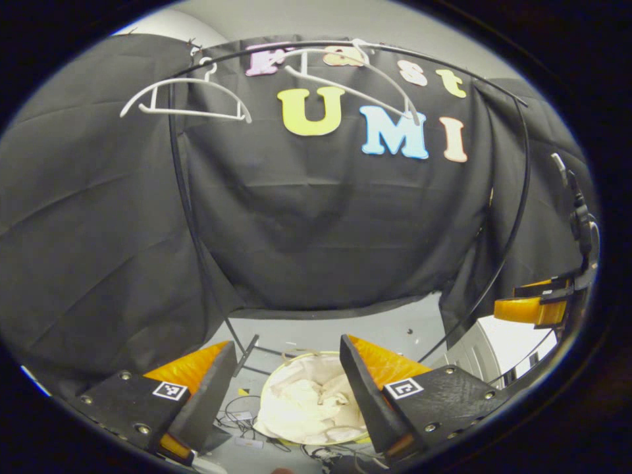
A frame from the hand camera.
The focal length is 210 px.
Give the depth of the spot at pixel (327,261) relative to the camera. Answer in cm. A rough figure will do.
110 centimeters
the spot at pixel (199,311) vs the spot at pixel (405,157), which is further away
the spot at pixel (199,311)
Can you tell if the spot at pixel (443,263) is more than 200 centimeters away from the camera? Write 1 for yes and 0 for no.
0
How far is the spot at pixel (306,316) from me, looking through this camera? Answer in cm. A rough figure will do.
128 centimeters
what is distance of the spot at pixel (403,318) to the camera
Answer in cm. A rough figure will do.
120 centimeters
39 centimeters: is the spot at pixel (230,210) farther than that from the camera? Write 1 for yes and 0 for no.
1
How much is the distance from the spot at pixel (405,157) to the spot at pixel (443,263)? Answer in cm. A rough figure will do.
75 centimeters
